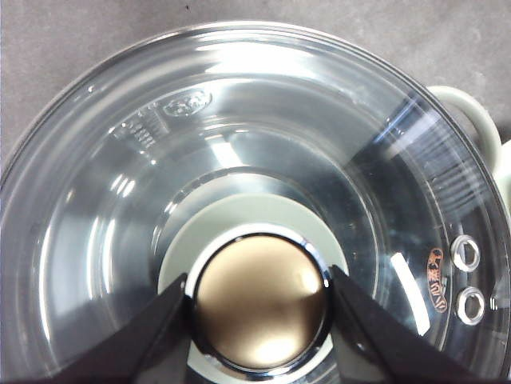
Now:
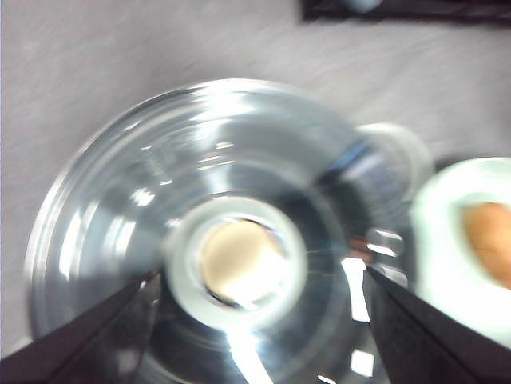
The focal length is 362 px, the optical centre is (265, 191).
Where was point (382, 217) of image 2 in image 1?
[446, 216]
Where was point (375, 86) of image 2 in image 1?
[419, 31]
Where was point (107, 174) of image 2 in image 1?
[73, 155]
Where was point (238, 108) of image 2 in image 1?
[253, 62]
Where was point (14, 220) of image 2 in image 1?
out of view
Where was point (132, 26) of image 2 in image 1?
out of view
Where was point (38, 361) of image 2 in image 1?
on the gripper
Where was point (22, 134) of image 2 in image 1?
out of view
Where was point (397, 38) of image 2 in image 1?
out of view
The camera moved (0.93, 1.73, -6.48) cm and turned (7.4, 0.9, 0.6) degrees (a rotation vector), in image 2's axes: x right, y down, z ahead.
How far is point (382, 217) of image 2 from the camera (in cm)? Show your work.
In image 1: (446, 216)
Lens distortion: small
With the camera's turn undone = (446, 216) rotated by (-7.4, -0.9, -0.6) degrees = (442, 261)
Parallax in x = 442 - 382 = 60 px
Pixels from centre = 442 - 265 = 177 px
Depth = (focal length * move right - pixels from centre * move ahead) / parallax = (362 * 0.93 - 177 * (-6.48)) / 60 = (336.66 - (-1146.96)) / 60 = 1483.62 / 60 = 24.7 cm
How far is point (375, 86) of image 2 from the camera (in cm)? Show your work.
In image 1: (419, 31)
Lens distortion: small
With the camera's turn undone = (419, 31) rotated by (-7.4, -0.9, -0.6) degrees = (404, 83)
Parallax in x = 404 - 375 = 29 px
Pixels from centre = 404 - 265 = 139 px
Depth = (focal length * move right - pixels from centre * move ahead) / parallax = (362 * 0.93 - 139 * (-6.48)) / 29 = (336.66 - (-900.72)) / 29 = 1237.38 / 29 = 42.7 cm
